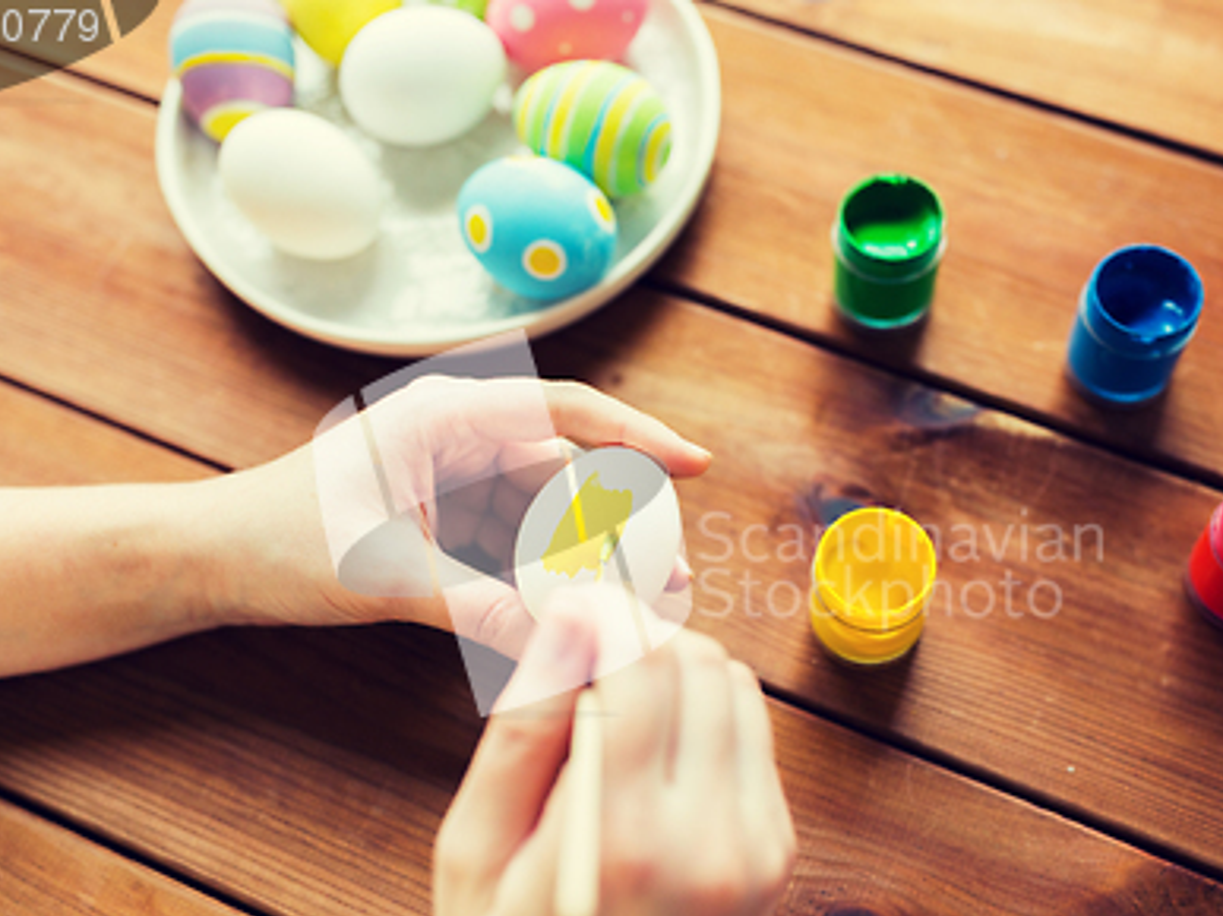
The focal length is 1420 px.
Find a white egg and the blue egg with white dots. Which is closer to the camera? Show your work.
White egg: at (589, 522), depth ≈ 38.0 cm
Blue egg with white dots: at (538, 225), depth ≈ 42.8 cm
Compare the depths: 38.0 < 42.8
Closer: white egg
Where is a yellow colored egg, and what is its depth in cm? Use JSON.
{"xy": [595, 124], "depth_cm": 44.2}
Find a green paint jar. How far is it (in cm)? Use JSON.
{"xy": [886, 251], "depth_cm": 44.8}
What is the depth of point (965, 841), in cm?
40.9
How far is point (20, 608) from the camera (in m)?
0.414
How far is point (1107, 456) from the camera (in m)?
0.449
